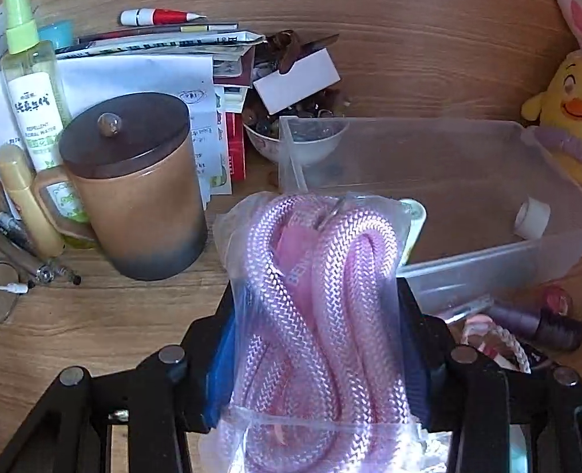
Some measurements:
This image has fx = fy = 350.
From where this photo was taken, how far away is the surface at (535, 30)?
12.3 inches
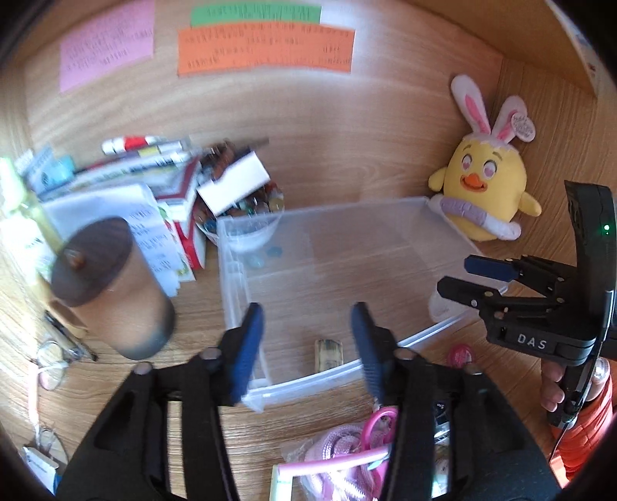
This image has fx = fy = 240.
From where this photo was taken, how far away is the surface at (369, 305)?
9.6 inches
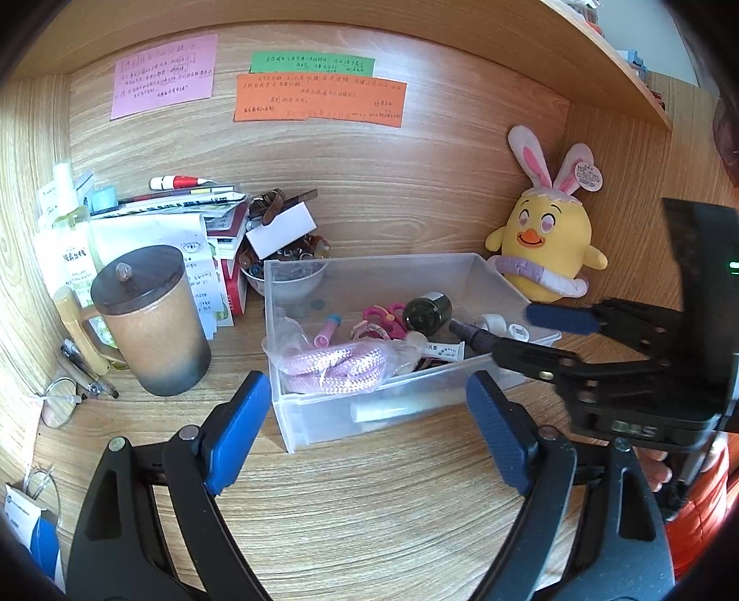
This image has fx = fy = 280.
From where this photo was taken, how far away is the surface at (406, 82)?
11.1 inches
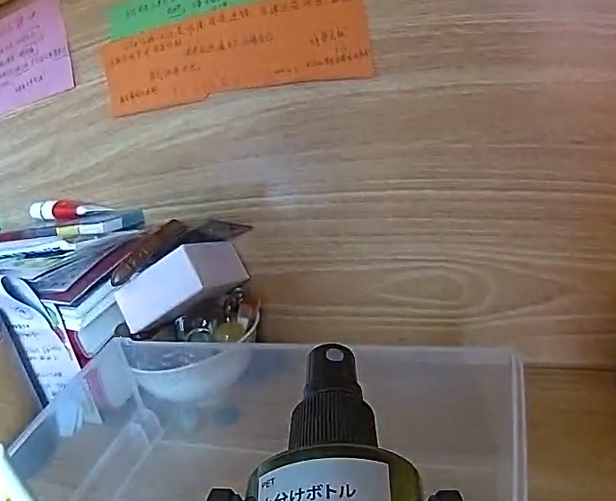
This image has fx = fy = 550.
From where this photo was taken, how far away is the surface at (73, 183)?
17.8 inches
